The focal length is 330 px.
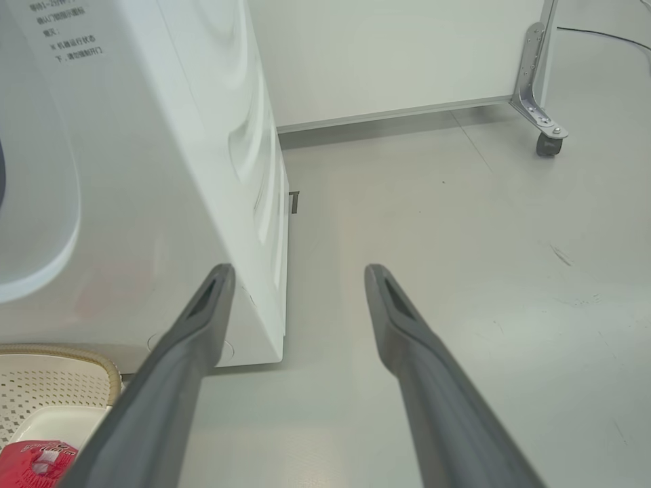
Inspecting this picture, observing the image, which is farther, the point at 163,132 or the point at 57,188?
the point at 57,188

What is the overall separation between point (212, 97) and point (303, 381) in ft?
1.253

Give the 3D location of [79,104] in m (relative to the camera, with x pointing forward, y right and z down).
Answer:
(0.204, -0.162, -0.093)

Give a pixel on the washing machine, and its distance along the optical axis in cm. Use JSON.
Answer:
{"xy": [159, 135], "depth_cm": 22.6}

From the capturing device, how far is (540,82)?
85.2 centimetres

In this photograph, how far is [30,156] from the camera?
0.240m

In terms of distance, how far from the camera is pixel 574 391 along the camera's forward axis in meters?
0.426

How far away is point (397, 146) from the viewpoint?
92.1 cm

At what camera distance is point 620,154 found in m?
0.773

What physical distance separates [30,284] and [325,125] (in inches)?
29.40

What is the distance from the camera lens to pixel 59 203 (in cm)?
26.9

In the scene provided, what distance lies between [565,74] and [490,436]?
1.384m

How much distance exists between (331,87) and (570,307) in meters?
0.665

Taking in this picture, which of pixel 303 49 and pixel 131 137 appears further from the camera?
pixel 303 49

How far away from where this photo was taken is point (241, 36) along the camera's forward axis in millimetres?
505

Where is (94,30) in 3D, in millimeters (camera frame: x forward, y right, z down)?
(181, -133, -124)

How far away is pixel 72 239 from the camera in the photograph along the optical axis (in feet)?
0.918

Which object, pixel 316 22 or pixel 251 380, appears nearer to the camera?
pixel 251 380
